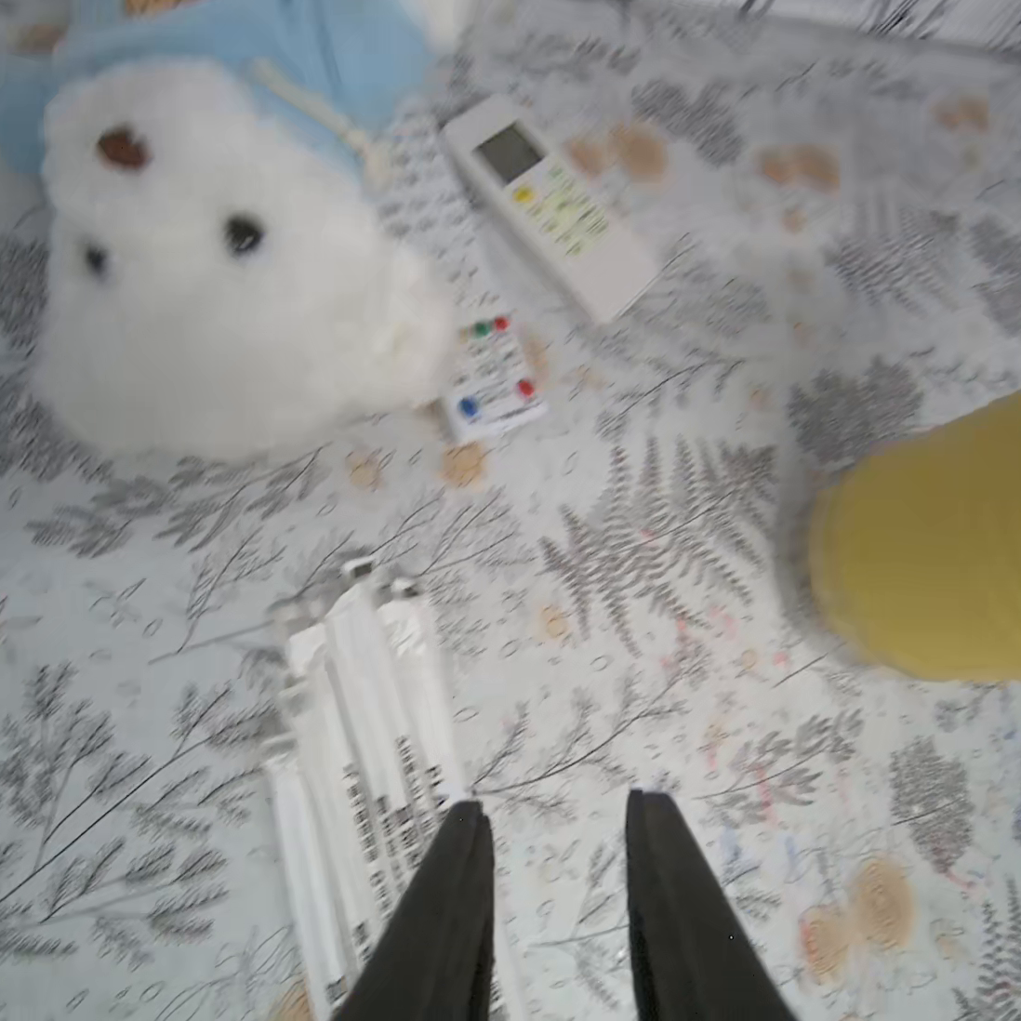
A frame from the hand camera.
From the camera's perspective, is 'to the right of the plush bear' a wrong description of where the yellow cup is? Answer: No.
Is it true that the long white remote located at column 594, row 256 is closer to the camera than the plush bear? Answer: No.
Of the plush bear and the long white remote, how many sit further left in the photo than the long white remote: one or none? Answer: One.
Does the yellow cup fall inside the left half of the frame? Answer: No.
